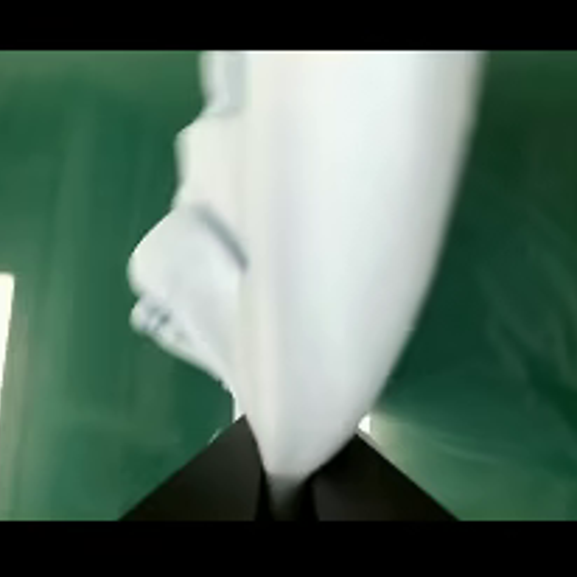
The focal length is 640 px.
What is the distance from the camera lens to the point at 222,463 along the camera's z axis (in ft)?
0.401

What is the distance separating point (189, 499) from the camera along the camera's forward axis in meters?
0.108

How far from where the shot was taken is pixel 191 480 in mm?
116

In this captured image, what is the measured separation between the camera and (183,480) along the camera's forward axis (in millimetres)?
113

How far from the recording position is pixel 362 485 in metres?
0.113
